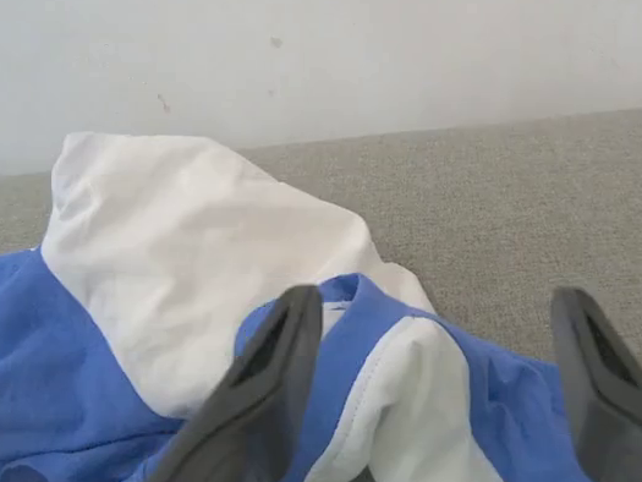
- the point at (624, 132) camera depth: 41.7 cm
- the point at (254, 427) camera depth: 8.3 cm
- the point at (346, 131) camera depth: 62.0 cm
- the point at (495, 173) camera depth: 39.4 cm
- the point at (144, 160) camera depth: 26.9 cm
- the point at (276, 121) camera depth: 62.6 cm
